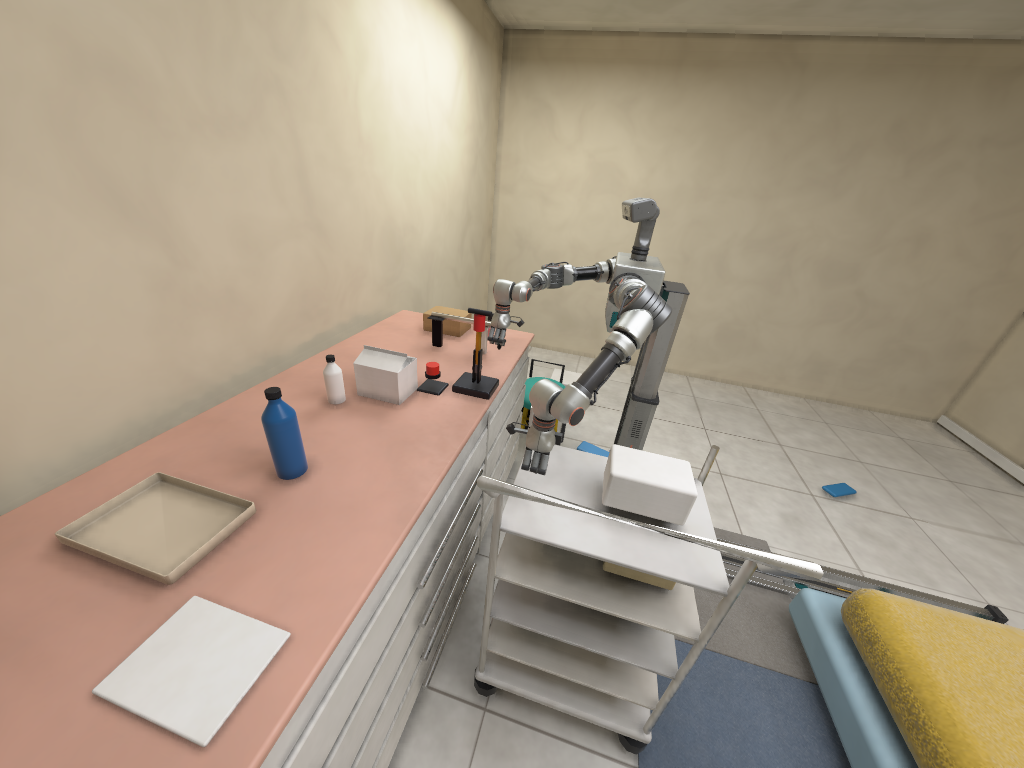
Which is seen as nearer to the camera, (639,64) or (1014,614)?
(1014,614)

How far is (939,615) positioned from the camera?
131.6 centimetres

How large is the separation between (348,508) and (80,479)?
2.234 ft

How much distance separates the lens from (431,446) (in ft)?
3.807

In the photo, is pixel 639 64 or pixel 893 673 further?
pixel 639 64

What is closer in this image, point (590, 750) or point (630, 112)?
point (590, 750)

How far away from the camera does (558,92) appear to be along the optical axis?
10.832 feet

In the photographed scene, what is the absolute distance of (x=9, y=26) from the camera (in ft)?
2.505

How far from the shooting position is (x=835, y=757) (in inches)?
51.67

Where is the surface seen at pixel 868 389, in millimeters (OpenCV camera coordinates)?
(3615, 56, 3705)

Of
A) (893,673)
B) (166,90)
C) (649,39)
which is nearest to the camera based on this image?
(166,90)

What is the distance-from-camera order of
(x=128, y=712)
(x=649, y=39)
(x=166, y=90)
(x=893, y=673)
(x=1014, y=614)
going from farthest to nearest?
(x=649, y=39) > (x=1014, y=614) > (x=893, y=673) > (x=166, y=90) > (x=128, y=712)

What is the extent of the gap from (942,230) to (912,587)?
2959 mm

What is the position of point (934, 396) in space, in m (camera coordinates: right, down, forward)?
(4.139, 0.122, 3.579)

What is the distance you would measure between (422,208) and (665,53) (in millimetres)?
2462

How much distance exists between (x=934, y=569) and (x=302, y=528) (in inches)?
127.86

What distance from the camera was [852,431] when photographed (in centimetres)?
338.3

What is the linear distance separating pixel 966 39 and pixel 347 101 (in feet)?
13.780

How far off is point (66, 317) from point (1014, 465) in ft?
18.321

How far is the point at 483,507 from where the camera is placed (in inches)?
69.29

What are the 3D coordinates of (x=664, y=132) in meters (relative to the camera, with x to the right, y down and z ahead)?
(1.348, -2.223, 3.229)

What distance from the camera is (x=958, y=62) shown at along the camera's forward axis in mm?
2621

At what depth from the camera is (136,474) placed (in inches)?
37.49
